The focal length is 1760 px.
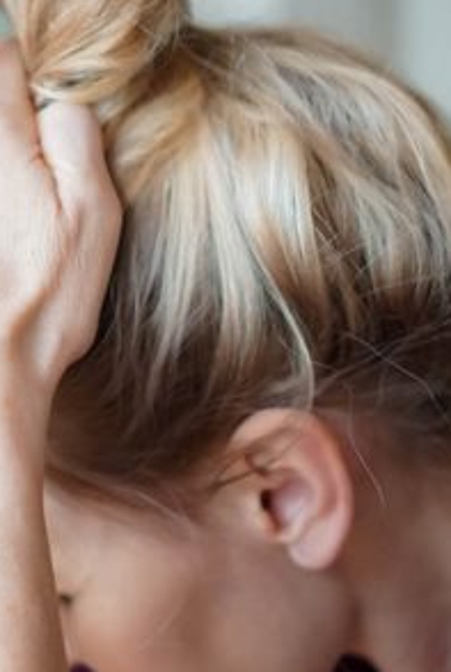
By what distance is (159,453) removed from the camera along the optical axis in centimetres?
89

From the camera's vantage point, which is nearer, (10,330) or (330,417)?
(10,330)

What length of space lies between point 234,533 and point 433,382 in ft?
0.44

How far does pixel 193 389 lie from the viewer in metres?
0.87

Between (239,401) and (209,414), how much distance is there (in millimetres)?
16

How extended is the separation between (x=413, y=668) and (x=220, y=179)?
37 cm

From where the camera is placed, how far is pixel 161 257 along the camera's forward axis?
0.84m

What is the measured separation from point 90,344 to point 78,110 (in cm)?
11

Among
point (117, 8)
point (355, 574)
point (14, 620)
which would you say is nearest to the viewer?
point (14, 620)

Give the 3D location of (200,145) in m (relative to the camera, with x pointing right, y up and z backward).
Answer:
(-0.01, 0.09, -0.85)

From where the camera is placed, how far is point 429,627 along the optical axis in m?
1.04

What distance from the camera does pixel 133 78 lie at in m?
0.86

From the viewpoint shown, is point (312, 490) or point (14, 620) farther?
point (312, 490)

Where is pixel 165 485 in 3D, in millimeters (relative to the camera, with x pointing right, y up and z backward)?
(-31, -77, -903)

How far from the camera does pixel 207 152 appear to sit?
0.85 meters

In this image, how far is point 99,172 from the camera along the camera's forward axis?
0.81 m

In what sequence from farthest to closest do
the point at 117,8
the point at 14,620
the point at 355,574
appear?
the point at 355,574 > the point at 117,8 > the point at 14,620

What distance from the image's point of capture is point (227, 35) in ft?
3.08

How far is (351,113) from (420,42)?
4240 millimetres

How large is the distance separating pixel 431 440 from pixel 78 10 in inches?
12.6

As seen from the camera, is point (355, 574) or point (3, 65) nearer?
point (3, 65)

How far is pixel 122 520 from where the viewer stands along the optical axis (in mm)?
901

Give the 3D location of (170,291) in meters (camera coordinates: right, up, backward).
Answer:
(-0.03, 0.02, -0.84)
